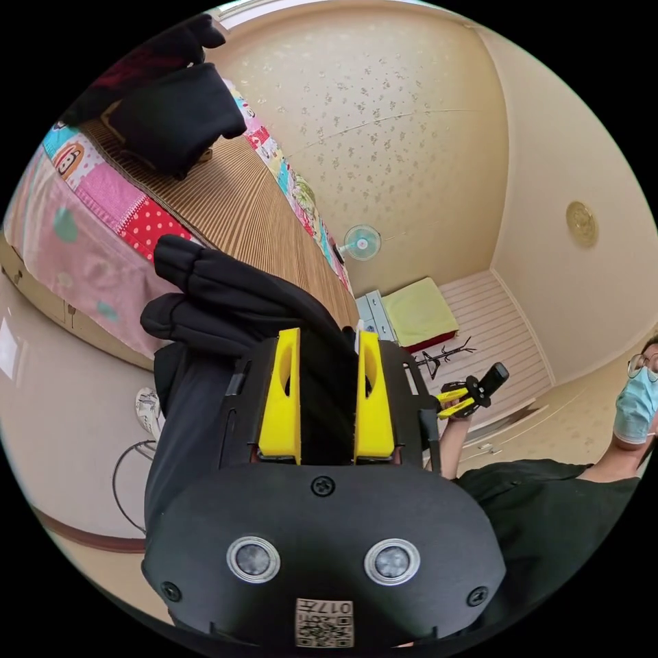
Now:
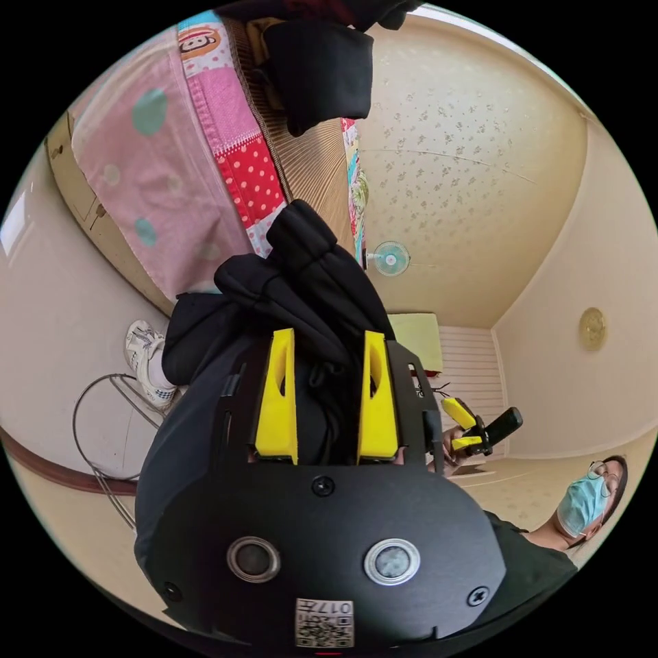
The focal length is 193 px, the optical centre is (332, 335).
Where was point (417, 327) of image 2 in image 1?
[418, 297]
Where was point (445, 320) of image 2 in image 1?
[442, 279]
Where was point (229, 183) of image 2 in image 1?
[137, 247]
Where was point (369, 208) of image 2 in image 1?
[320, 206]
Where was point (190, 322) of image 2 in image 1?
[169, 372]
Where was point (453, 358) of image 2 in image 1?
[465, 311]
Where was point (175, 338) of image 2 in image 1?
[166, 389]
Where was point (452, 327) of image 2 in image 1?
[451, 283]
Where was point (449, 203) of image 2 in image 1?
[392, 166]
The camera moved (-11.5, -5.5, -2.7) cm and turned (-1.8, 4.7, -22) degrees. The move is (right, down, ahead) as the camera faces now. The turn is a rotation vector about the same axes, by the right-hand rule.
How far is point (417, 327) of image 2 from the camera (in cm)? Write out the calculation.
Match in image 1: (418, 297)
Lens distortion: small
With the camera's turn undone = (418, 297) rotated by (1.8, -4.7, 22) degrees = (409, 323)
Shift in x = 409 - 417 = -8 px, too small to triangulate
Depth: about 288.5 cm
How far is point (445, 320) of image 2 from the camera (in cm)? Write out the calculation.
Match in image 1: (442, 279)
Lens distortion: too large to triangulate
Depth: about 307.6 cm
